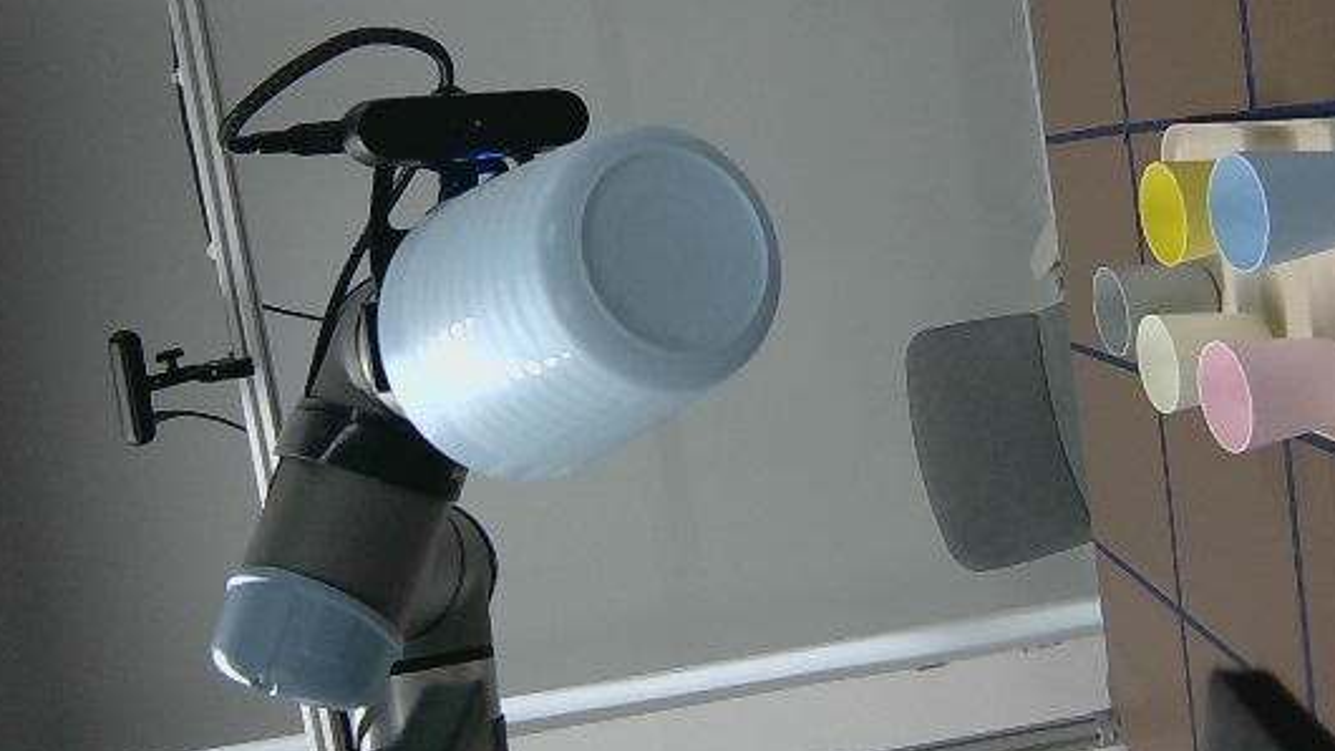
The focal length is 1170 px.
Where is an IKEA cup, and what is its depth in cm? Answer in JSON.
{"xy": [1283, 205], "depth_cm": 70.5}
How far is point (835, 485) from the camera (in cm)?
255.2
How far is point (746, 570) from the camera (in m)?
2.553
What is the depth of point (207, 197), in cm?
126.6
